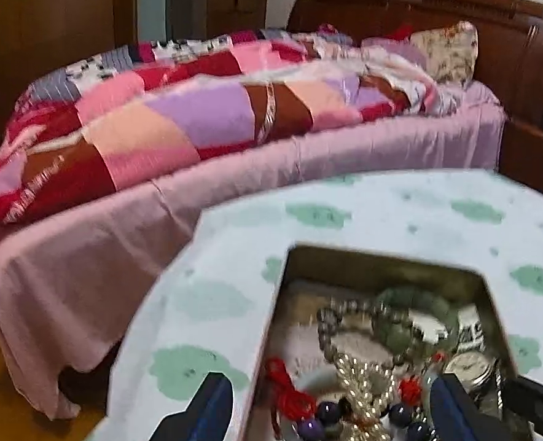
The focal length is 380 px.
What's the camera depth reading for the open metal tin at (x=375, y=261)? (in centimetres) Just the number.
26.2
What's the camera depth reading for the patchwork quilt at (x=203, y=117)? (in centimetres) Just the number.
86.0
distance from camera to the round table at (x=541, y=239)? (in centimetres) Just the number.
34.6
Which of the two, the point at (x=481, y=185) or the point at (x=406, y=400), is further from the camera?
point at (x=481, y=185)
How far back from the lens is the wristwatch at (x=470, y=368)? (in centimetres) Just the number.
20.2
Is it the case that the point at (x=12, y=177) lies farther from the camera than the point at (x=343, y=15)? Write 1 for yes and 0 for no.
0
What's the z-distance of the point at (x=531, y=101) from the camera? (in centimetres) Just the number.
137.1
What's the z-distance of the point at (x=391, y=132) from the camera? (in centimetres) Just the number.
111.4
